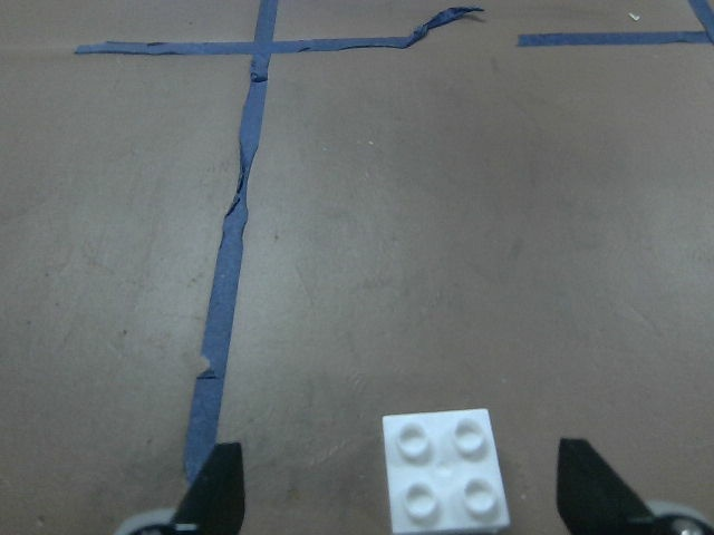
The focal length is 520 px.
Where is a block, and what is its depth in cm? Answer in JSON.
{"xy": [440, 454], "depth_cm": 14.8}
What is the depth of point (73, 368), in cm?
18.7
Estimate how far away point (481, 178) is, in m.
0.228
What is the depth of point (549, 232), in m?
0.212
